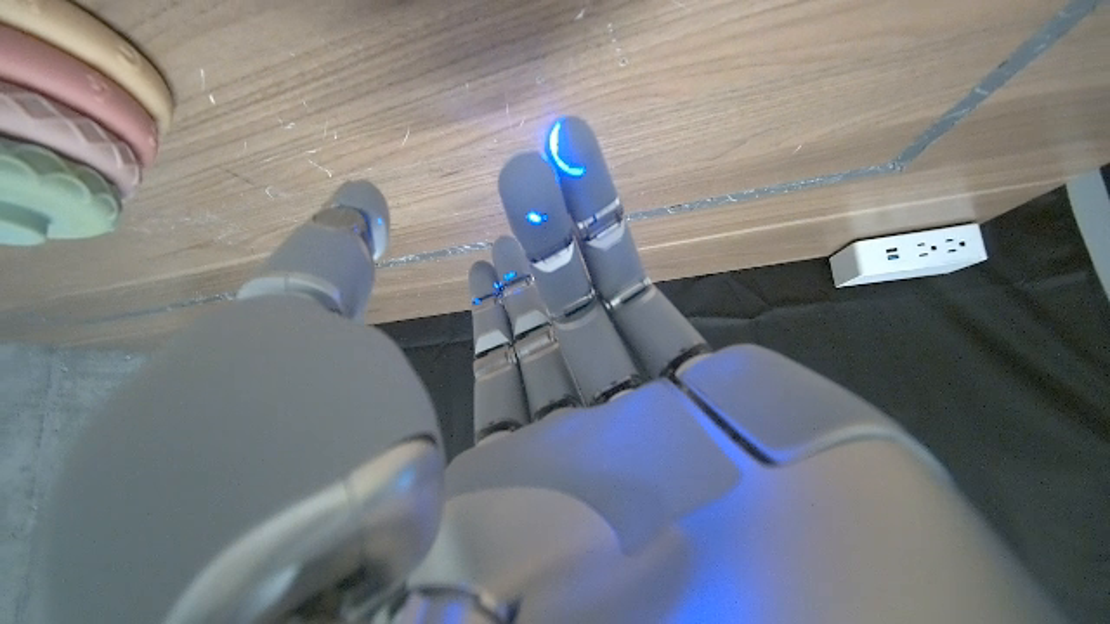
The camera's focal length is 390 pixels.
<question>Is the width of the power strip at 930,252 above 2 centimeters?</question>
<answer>Yes</answer>
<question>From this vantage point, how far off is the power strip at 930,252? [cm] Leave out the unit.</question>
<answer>47.9</answer>
